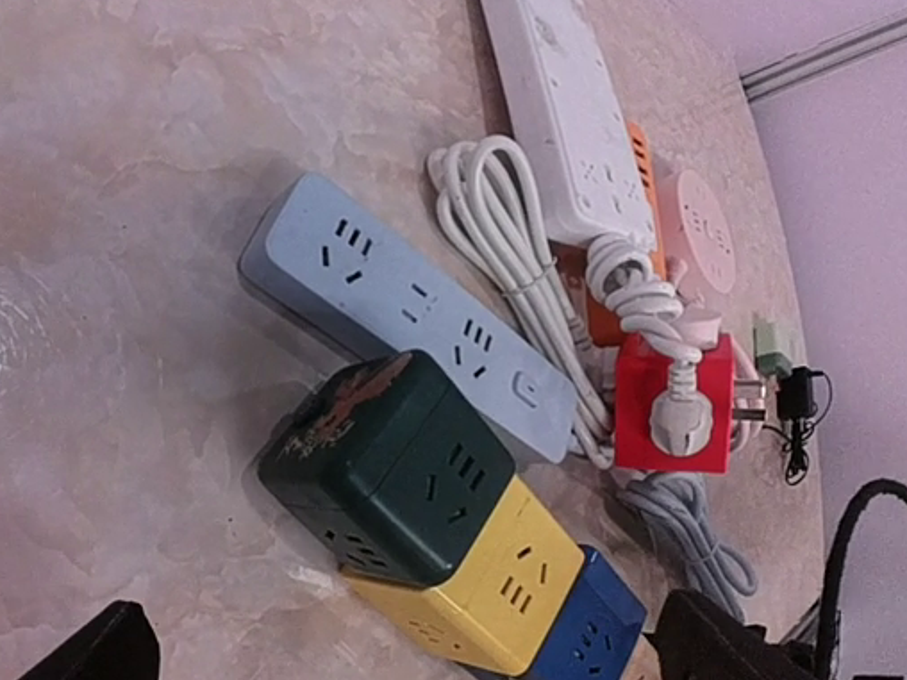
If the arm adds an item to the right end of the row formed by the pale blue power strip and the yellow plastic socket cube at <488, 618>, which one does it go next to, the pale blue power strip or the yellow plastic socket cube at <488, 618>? the yellow plastic socket cube
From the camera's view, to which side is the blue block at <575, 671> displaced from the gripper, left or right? right
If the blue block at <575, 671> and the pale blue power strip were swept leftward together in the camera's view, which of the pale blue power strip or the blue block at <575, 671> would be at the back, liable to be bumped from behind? the blue block
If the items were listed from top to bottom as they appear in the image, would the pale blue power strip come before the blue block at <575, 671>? yes
